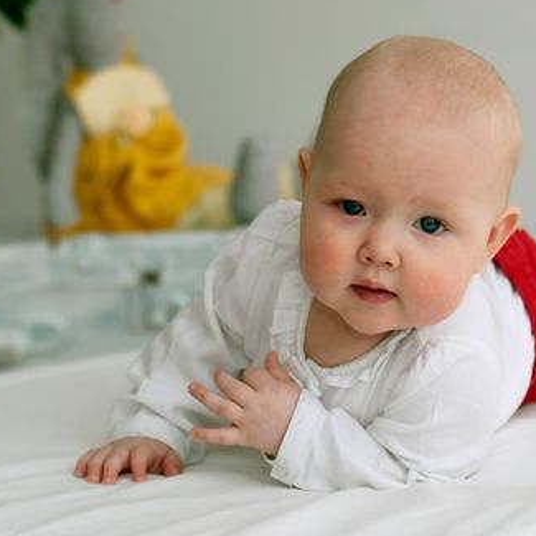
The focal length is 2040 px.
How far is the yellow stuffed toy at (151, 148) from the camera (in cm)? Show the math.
Endpoints: (73, 173), (232, 174)
True size ≈ 14.6 cm
Size in pixels = sqrt((232 - 73)^2 + (174 - 173)^2) = 159 px
Depth = focal length * true size / size in pixels = 2040 * 14.6 / 159 = 187.3 cm
